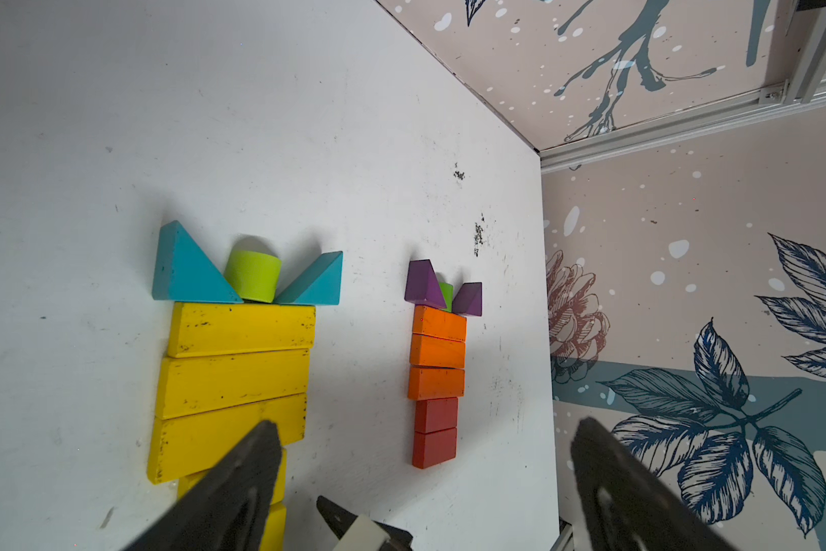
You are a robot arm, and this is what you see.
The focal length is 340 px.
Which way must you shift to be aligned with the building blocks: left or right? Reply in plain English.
Left, no doubt.
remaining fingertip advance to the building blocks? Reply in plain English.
Looks like 11.0 cm.
